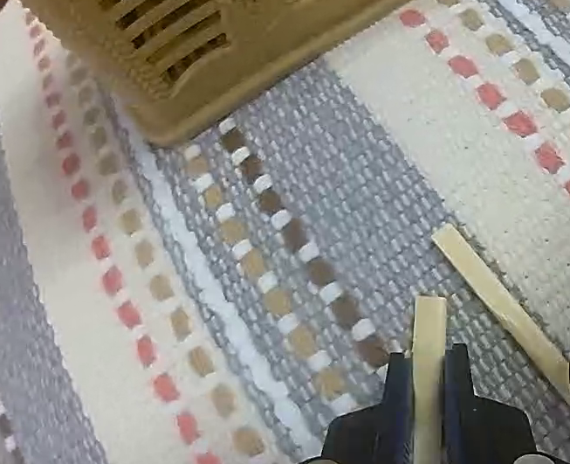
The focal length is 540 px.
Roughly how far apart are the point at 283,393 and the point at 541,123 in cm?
10.2

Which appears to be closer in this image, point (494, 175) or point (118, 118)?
point (494, 175)

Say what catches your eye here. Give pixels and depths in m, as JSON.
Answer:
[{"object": "striped woven mat", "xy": [83, 357], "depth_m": 0.160}]

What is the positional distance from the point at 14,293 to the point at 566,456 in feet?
0.603

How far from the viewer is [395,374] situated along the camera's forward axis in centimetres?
11.5

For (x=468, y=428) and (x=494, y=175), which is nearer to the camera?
(x=468, y=428)

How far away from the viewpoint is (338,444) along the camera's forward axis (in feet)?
0.305

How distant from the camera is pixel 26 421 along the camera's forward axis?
162 millimetres

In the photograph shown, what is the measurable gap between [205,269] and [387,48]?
8.7 centimetres

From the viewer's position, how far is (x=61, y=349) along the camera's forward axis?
0.540 ft

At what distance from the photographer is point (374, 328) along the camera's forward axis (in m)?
0.133

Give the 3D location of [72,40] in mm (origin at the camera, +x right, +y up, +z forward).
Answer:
(-58, 48, 127)

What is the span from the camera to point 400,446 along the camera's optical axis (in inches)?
3.62

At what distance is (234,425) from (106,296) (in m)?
0.059

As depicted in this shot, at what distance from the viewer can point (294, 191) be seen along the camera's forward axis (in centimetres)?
15.3

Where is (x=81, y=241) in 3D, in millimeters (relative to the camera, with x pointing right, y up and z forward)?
(-70, -3, 175)

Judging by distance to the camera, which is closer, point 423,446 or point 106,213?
point 423,446

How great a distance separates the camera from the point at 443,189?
139 mm
